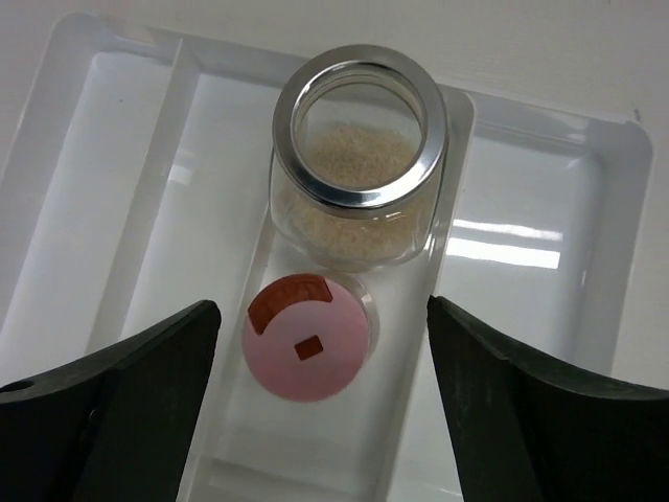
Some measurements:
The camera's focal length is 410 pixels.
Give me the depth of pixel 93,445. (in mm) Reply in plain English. In camera coordinates, pixel 93,445 has a depth of 73 mm.
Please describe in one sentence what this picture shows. A dark two-fingered gripper is positioned above a white compartmented tray that holds a clear jar of pale grains with a silver-rimmed lid and a round pink-topped object with reddish-brown markings.
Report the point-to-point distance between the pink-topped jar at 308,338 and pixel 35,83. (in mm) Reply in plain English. The distance of the pink-topped jar at 308,338 from pixel 35,83 is about 246 mm.
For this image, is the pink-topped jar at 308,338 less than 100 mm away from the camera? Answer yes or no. No
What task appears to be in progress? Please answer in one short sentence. The gripper appears to be reaching to pick up or having just placed an item in the tray.
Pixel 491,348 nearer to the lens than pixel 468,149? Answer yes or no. Yes
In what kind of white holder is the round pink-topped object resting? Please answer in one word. Tray
